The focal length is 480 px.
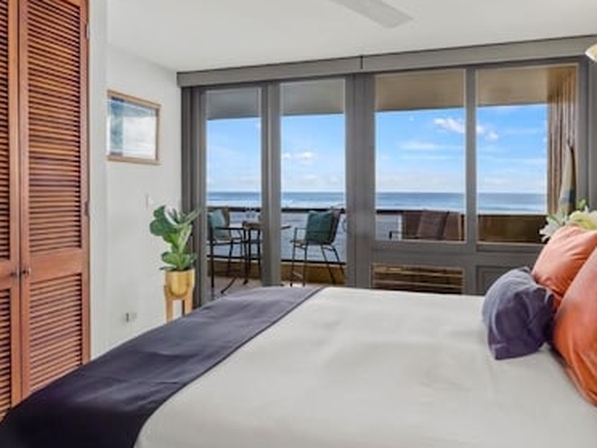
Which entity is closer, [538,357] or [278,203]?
[538,357]

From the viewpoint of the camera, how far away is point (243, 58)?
14.1 feet

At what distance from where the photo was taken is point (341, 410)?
115 centimetres

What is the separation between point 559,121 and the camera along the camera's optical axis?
12.5 ft

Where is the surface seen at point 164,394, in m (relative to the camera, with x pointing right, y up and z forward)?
(-0.35, -0.45, 1.29)

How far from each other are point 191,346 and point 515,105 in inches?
135

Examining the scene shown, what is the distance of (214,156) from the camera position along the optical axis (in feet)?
16.1

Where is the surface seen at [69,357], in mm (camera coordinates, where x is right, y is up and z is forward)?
(-1288, -758, 2804)

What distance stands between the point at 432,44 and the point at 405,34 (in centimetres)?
33

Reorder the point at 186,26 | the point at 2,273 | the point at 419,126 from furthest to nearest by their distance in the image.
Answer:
1. the point at 419,126
2. the point at 186,26
3. the point at 2,273

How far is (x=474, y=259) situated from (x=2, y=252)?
10.9 ft

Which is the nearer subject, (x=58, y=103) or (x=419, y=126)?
(x=58, y=103)

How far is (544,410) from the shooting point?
109 centimetres

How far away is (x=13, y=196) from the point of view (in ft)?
7.95

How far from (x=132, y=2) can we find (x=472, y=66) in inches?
103

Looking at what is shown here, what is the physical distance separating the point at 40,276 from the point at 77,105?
0.98m

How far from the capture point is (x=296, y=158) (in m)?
4.65

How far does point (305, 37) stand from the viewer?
369 centimetres

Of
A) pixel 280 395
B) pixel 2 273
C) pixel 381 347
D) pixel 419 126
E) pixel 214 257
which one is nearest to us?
pixel 280 395

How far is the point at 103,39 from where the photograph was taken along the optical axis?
2992 mm

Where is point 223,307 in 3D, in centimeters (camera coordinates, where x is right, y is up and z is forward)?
(-34, -39, 226)

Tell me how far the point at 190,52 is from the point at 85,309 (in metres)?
2.31

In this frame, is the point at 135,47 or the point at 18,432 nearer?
the point at 18,432
